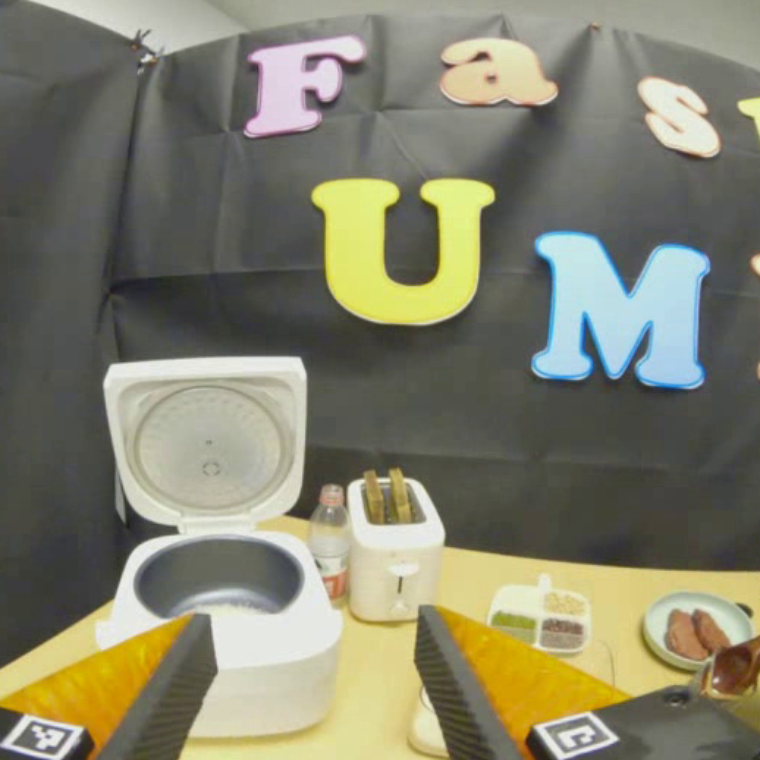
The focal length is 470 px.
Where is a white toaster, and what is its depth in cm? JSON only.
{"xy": [395, 555], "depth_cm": 63.2}
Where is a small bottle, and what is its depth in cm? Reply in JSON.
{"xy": [330, 545], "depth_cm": 68.1}
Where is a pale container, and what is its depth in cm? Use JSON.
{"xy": [424, 725], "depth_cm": 41.0}
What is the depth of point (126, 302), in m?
1.058
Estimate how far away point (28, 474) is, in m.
0.891
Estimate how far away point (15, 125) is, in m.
0.694
